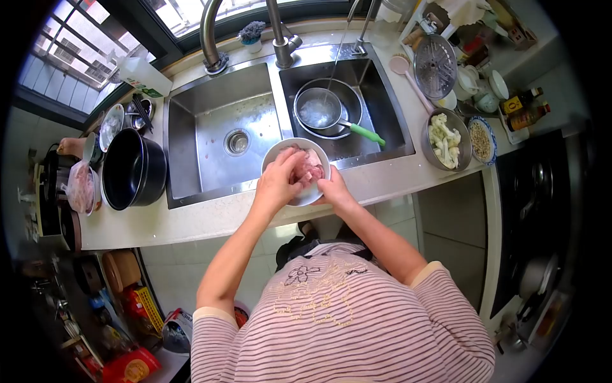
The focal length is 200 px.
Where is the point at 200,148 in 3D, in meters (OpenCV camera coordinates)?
(-0.387, -0.139, 0.690)

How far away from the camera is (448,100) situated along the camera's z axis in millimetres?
455

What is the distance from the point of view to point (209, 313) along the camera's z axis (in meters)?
0.23

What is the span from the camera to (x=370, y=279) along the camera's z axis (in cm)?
20.8

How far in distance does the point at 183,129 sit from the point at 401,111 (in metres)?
0.77

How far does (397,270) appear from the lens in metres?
0.31

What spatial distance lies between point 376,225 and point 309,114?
1.466 feet

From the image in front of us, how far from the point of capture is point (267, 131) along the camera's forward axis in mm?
688

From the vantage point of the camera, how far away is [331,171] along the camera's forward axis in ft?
1.38

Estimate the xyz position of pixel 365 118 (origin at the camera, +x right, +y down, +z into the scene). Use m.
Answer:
(0.242, -0.241, 0.668)

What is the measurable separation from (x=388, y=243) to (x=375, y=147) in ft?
1.38

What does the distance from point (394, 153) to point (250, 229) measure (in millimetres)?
415

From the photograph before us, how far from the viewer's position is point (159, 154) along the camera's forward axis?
1.614 feet

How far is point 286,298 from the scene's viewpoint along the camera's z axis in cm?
21.9

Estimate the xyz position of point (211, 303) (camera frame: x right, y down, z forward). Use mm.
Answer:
(-147, 199, 260)

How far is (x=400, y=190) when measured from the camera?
1.566 feet
